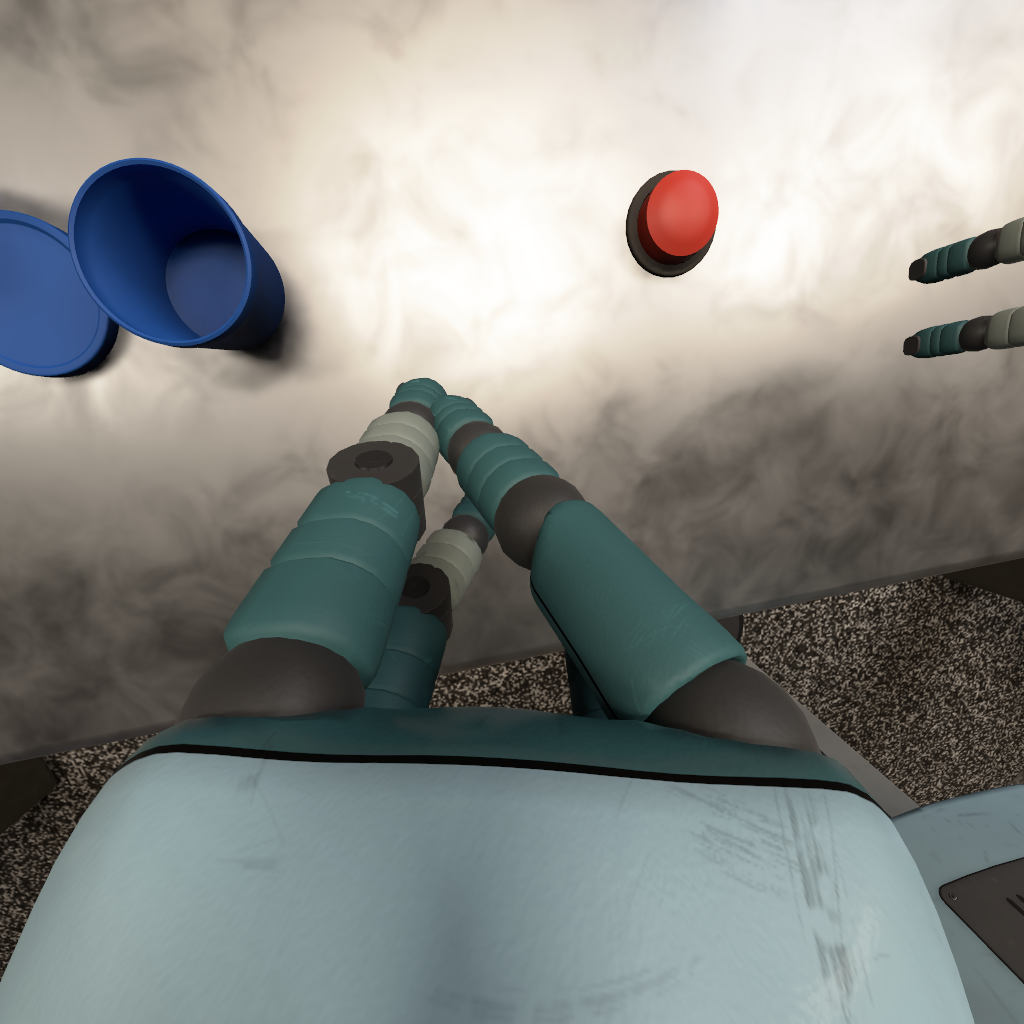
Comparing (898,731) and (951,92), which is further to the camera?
(898,731)

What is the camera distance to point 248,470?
296mm

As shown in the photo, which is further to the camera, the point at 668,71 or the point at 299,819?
the point at 668,71

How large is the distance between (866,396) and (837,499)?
0.294ft

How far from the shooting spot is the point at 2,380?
0.268 meters

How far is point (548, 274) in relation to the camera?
0.936 ft

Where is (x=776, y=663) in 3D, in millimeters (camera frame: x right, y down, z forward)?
(930, 533, 1363)

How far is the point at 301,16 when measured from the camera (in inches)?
9.43

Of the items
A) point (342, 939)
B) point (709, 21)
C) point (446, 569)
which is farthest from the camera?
point (709, 21)

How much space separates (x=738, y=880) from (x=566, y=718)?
0.059 ft

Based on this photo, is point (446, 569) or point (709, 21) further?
point (709, 21)

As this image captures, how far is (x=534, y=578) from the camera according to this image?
64mm

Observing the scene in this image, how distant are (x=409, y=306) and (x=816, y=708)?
1869 mm

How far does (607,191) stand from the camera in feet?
0.908

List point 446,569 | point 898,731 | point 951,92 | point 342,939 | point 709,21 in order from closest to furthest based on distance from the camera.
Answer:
point 342,939, point 446,569, point 709,21, point 951,92, point 898,731

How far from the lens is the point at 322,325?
27.9 centimetres

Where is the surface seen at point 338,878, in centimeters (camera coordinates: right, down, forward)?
(-1.2, 2.4, 2.6)

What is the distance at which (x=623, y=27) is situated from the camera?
256mm

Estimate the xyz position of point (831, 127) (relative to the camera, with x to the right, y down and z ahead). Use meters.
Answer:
(0.232, -0.279, 0.281)

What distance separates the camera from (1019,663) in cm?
146.9

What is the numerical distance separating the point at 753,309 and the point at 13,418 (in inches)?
21.69

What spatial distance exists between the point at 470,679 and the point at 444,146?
1279 millimetres

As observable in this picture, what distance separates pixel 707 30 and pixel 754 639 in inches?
58.63
